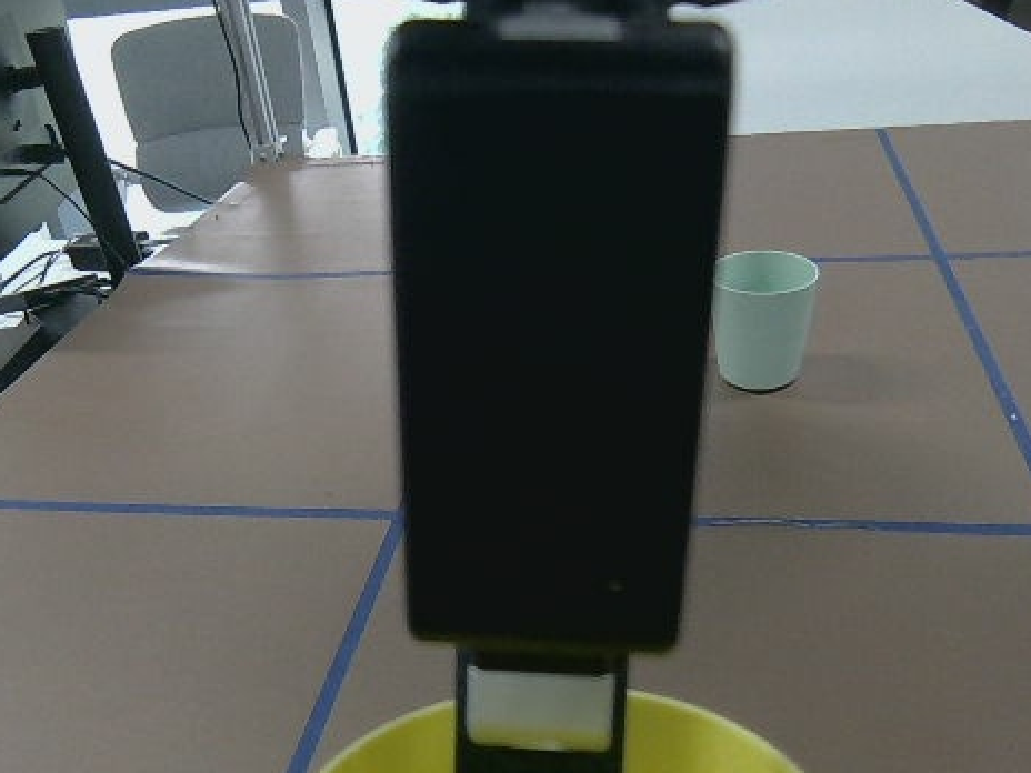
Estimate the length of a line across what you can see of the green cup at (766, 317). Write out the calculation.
True span: about 10.4 cm
Edges: (766, 252), (766, 392)
Apparent span = 392 - 252 = 140 px
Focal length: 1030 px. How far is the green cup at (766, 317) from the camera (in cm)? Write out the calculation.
Depth = focal length * true span / apparent span = 1030 * 10.4 / 140 = 76.5 cm
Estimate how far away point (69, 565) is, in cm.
66.7
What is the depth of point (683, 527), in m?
0.095
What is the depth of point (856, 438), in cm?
70.0
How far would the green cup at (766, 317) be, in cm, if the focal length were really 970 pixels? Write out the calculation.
Depth = focal length * true span / apparent span = 970 * 10.4 / 140 = 72.1 cm
